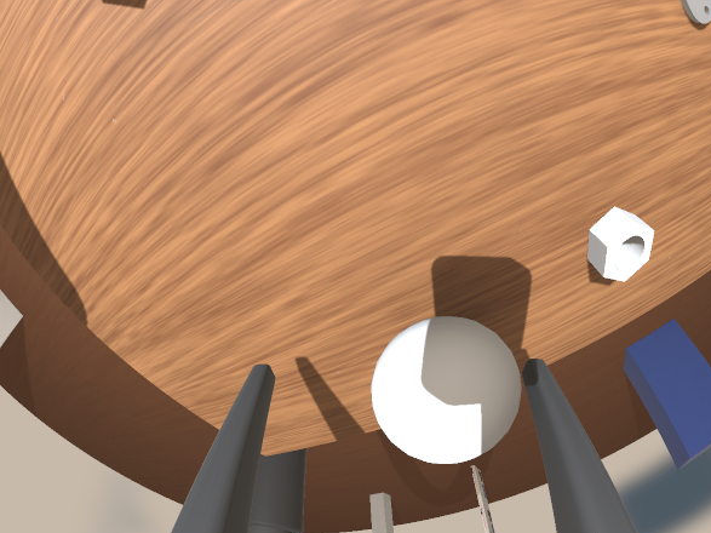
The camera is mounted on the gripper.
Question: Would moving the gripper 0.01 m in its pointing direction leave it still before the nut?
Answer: yes

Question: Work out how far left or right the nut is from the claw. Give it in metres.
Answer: 0.080 to the right

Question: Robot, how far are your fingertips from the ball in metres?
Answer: 0.026

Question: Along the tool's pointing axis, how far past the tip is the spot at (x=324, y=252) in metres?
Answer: 0.025

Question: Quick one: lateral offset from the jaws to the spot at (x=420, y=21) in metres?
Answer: 0.005 to the right

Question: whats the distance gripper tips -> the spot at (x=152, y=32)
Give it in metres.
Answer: 0.141

